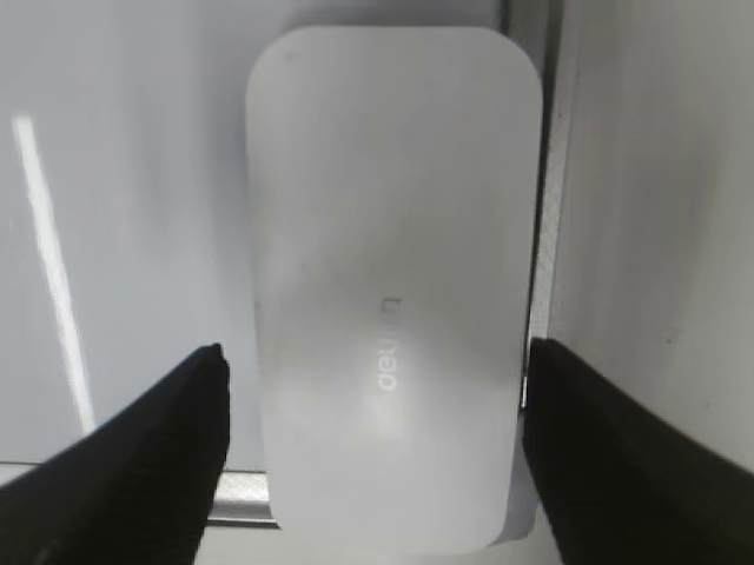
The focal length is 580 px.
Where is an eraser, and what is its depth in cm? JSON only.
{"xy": [395, 284], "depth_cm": 12.7}
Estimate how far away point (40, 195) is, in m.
0.156
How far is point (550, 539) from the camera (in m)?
0.195
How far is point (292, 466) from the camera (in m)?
0.143
